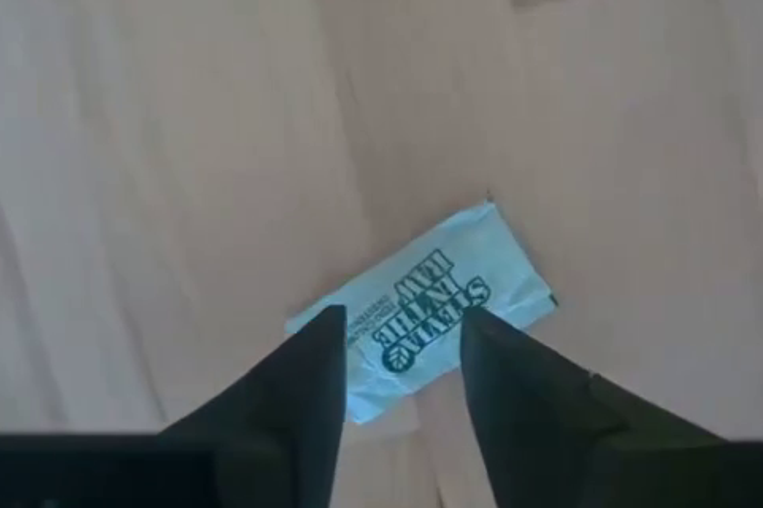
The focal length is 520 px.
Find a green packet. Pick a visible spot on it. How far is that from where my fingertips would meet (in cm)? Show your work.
Where the fingertips would meet: at (410, 338), depth ~ 10.9 cm
Green packet: at (460, 269), depth ~ 12.1 cm
Forward = object depth - fingertip depth = 12.1 - 10.9 = 1.2 cm
Right of the fingertips ~ 1.3 cm
Down from the fingertips ~ -1.4 cm
Total distance = sqrt(forward**2 + right**2 + down**2) = sqrt(1.2**2 + 1.3**2 + (-1.4)**2) = 2.3 cm
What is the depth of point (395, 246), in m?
0.126
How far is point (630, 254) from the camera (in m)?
0.126
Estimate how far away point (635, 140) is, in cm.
12.3
